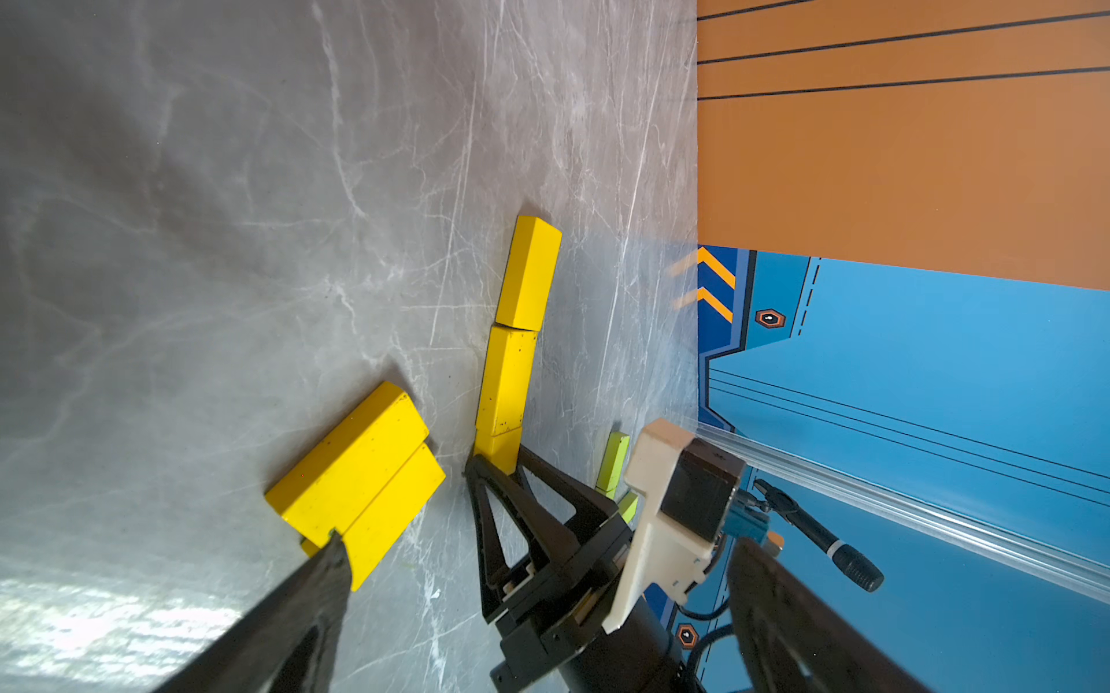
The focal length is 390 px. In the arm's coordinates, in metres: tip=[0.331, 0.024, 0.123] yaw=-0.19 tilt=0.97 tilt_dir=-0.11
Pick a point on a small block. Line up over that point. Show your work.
Small block: at (510, 354)
Where the gripper would land: (313, 413)
Gap right in the image ≈ 0.103 m
Gap up in the image ≈ -0.012 m (measured parallel to the ground, though from here the point appears above the landing spot)
Image right, in the arm's axes = (cos(yaw), sin(yaw)) = (cos(-0.19), sin(-0.19)) = (0.982, -0.189)
Image up, in the arm's axes = (-sin(yaw), cos(yaw)) = (0.189, 0.982)
Move = gap right · image right + gap up · image up = 0.103 · (0.982, -0.189) + (-0.012) · (0.189, 0.982) = (0.099, -0.031) m
Target = tip + move = (0.331, 0.024) + (0.099, -0.031) = (0.430, -0.007) m
Length of the move = √(0.099² + (-0.031)²) = 0.104 m
Lined up before moving (within 0.02 m)? 0.104 ≥ 0.02, so no
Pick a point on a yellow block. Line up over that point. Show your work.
Yellow block: at (533, 253)
Where the gripper would land: (313, 413)
Gap right in the image ≈ 0.126 m
Gap up in the image ≈ 0.039 m
Image right, in the arm's axes = (cos(yaw), sin(yaw)) = (cos(-0.19), sin(-0.19)) = (0.982, -0.189)
Image up, in the arm's axes = (-sin(yaw), cos(yaw)) = (0.189, 0.982)
Move = gap right · image right + gap up · image up = 0.126 · (0.982, -0.189) + 0.039 · (0.189, 0.982) = (0.131, 0.014) m
Target = tip + move = (0.331, 0.024) + (0.131, 0.014) = (0.462, 0.038) m
Length of the move = √(0.131² + 0.014²) = 0.132 m
Lined up before moving (within 0.02 m)? 0.132 ≥ 0.02, so no
